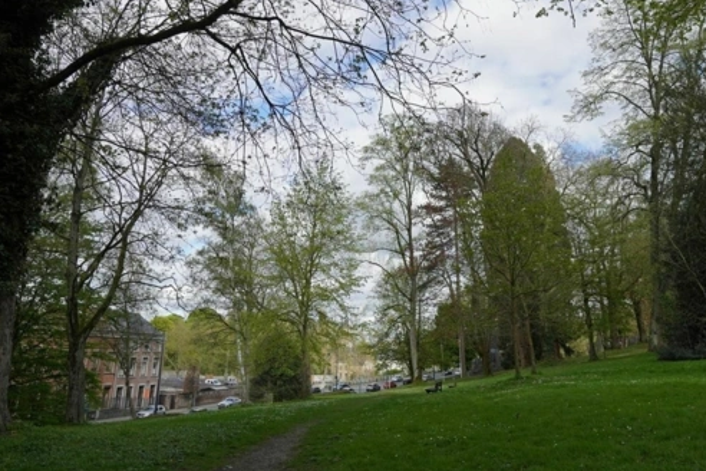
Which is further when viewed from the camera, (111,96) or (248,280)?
(248,280)

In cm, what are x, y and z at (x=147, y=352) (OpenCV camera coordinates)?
(-2158, 1203, 5839)

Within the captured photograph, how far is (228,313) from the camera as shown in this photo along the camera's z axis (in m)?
30.8

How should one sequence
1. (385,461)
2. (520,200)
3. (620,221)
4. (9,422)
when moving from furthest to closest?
(620,221) > (520,200) > (9,422) > (385,461)

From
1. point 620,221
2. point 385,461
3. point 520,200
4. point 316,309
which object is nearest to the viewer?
point 385,461

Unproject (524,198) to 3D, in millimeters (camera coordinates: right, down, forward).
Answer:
(6269, -1397, 18945)

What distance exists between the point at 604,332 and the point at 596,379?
21.4 meters

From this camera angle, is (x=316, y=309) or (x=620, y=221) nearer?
(x=620, y=221)

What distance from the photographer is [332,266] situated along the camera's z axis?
29593 millimetres

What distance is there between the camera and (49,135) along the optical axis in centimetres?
946

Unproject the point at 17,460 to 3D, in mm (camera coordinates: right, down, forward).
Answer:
(-4661, 3089, 7935)

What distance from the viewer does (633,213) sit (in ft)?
81.1

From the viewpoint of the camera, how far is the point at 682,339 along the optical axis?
20169 millimetres

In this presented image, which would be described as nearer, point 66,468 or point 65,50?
point 66,468

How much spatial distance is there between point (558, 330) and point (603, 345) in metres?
7.12

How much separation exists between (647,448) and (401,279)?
1026 inches

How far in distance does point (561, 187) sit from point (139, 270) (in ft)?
77.0

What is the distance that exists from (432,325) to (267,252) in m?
13.7

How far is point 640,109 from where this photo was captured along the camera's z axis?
23163 mm

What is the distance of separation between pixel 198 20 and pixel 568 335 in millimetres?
31918

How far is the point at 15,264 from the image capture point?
9.43 m

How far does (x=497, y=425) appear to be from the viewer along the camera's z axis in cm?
933

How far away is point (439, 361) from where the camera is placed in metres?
40.9
